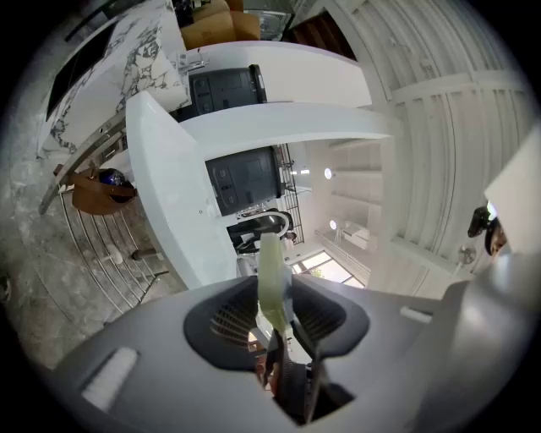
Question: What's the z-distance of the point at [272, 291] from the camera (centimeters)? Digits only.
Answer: 9.8

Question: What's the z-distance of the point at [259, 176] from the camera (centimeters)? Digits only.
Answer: 101.9

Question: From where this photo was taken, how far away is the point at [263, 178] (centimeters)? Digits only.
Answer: 104.2

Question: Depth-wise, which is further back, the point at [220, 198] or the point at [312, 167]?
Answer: point at [312, 167]

